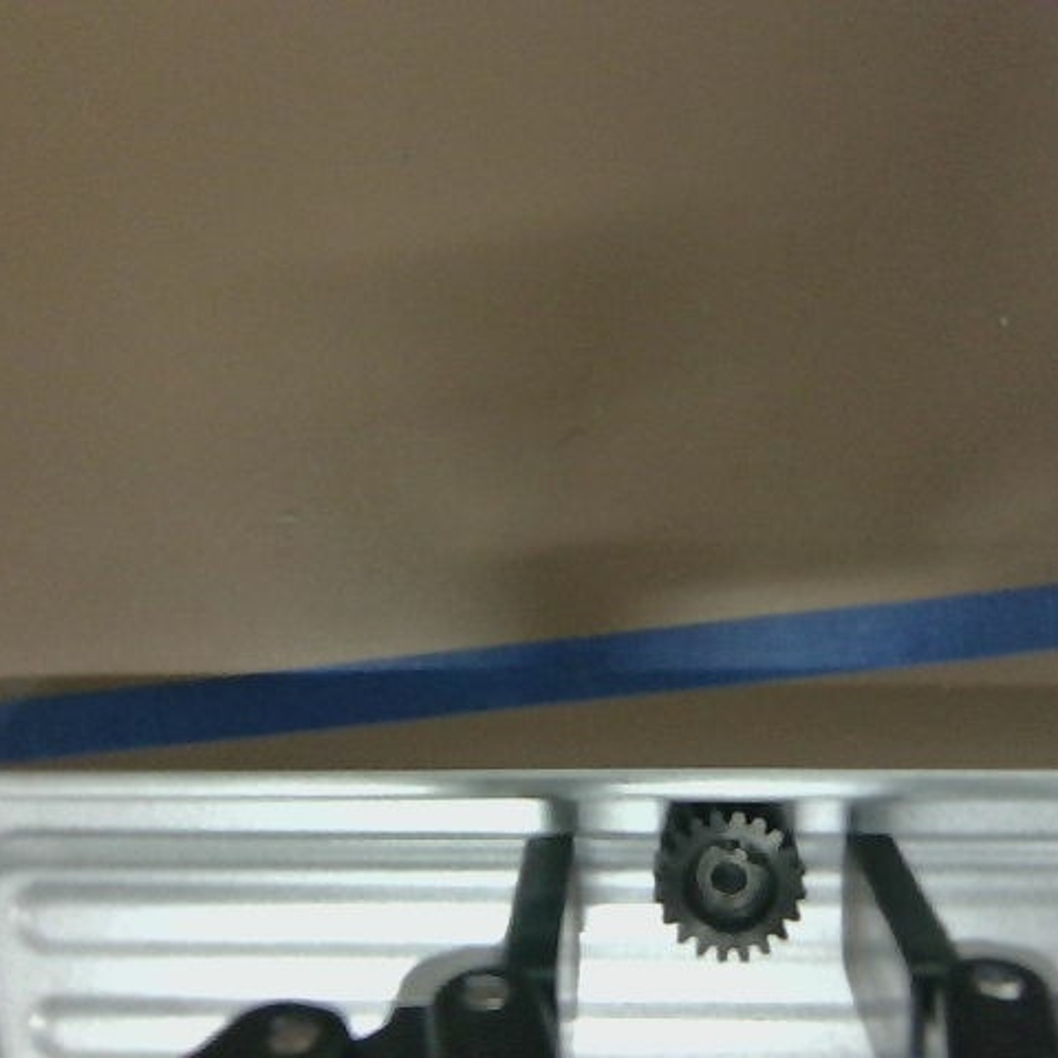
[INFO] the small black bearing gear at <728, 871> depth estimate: 5.7 inches
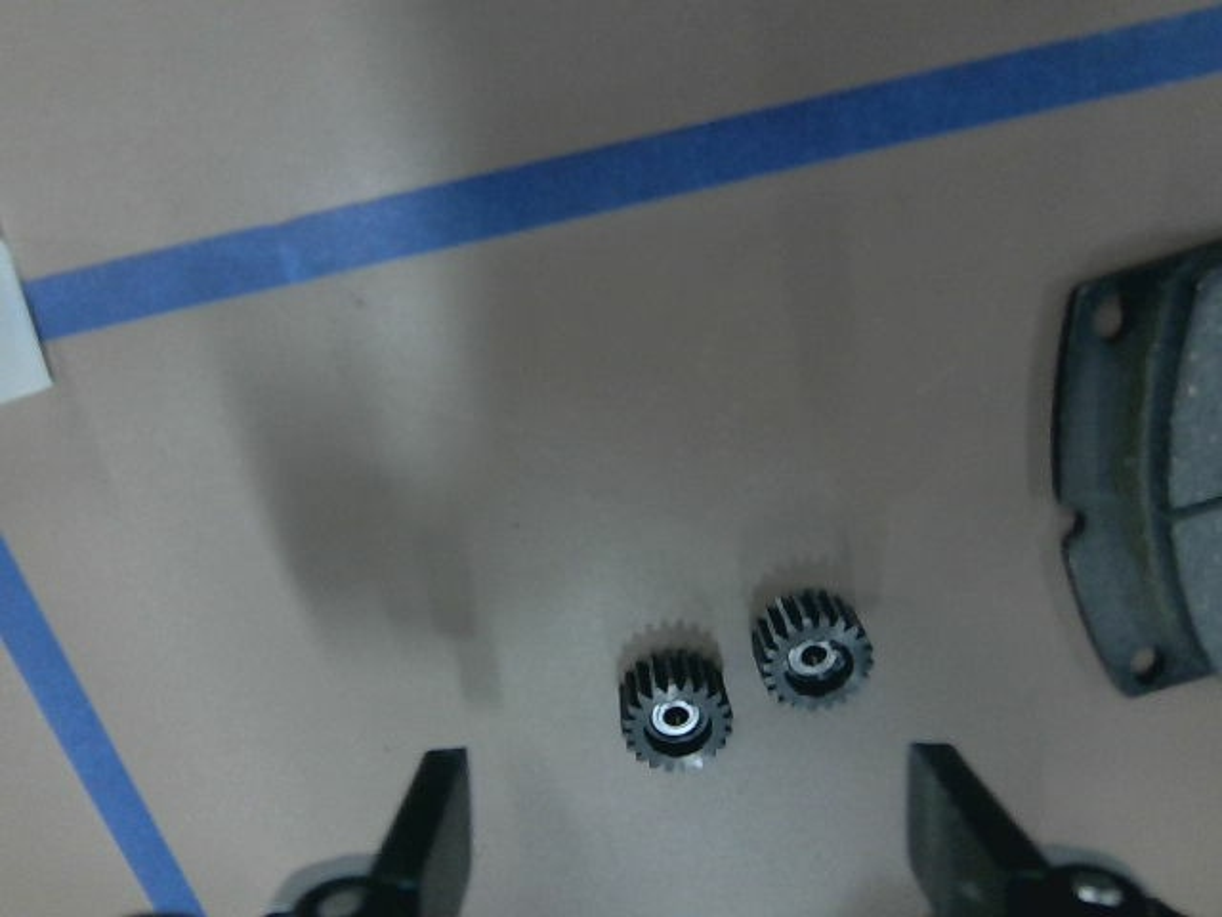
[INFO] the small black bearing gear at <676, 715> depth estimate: 6.9 inches
